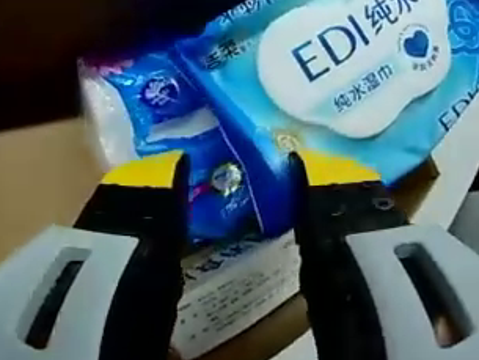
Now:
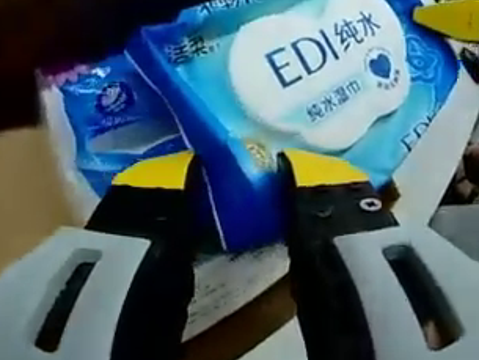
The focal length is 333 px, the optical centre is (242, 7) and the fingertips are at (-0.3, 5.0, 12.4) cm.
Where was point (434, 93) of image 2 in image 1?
[478, 66]
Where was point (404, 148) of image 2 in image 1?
[442, 128]
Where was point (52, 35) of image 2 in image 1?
[90, 24]
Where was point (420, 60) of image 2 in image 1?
[466, 27]
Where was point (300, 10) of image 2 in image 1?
out of view
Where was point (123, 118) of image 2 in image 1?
[167, 112]
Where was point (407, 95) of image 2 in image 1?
[447, 71]
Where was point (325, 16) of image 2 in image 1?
out of view
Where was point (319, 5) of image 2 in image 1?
out of view
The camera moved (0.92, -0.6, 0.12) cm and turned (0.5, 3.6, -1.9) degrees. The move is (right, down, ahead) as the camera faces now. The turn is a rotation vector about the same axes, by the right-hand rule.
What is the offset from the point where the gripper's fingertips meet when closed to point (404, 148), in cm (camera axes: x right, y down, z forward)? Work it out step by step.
In image 1: (442, 128)
Lens distortion: noticeable, but triangulation still works here
With the camera's turn undone = (442, 128) rotated by (-0.5, -3.6, 1.9) degrees = (411, 133)
Shift in y = 133 − 148 = -15 px
Pixels from centre = 133 − 7 = 126 px
Depth = (focal length × move down − pixels from centre × move ahead) / shift = (333 × (-0.6) − 126 × 0.12) / (-15) = (-199.8 − 15.12) / (-15) = -214.92 / (-15) = 14.3 cm
Right of the camera ≈ 8.2 cm
Down from the camera ≈ 7.1 cm
From the fingertips = (right, down, depth) − fingertips = (8.2, 7.1, 14.3) − (-0.3, 5.0, 12.4) = (8.5, 2.1, 1.9) cm
Would the fingertips close on that exact spot? no
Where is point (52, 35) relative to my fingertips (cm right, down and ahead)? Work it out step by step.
In image 1: (90, 24)
Lens distortion: too large to triangulate
Depth by eye ≈ 13.6 cm
Right of the camera ≈ -8.8 cm
Down from the camera ≈ 1.3 cm
From the fingertips = (right, down, depth) − fingertips = (-8.8, 1.3, 13.6) − (-0.3, 5.0, 12.4) = (-8.5, -3.7, 1.2) cm
Would the fingertips close on that exact spot? no
